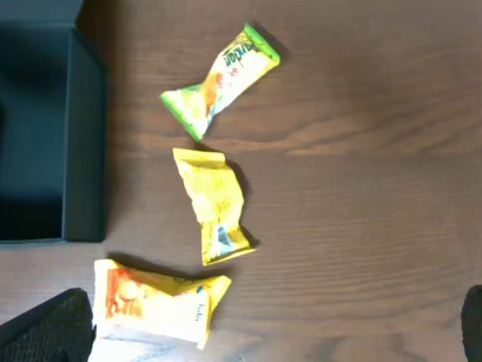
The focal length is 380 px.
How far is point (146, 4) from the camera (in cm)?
41.5
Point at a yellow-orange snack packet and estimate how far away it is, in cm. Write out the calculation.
Location: (150, 302)
Edge pixels: (95, 296), (213, 311)
Size in pixels = √((213 − 95)² + (311 − 296)²) = 119 px
Actual size ≈ 10.4 cm
Depth = focal length × actual size / size in pixels = 380 × 10.4 / 119 = 33.2 cm
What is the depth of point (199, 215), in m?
0.352
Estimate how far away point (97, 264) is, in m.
0.345
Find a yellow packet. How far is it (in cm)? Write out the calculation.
Location: (210, 182)
Edge pixels: (201, 152), (230, 258)
Size in pixels = √((230 − 201)² + (258 − 152)²) = 110 px
Actual size ≈ 10.6 cm
Depth = focal length × actual size / size in pixels = 380 × 10.6 / 110 = 36.6 cm
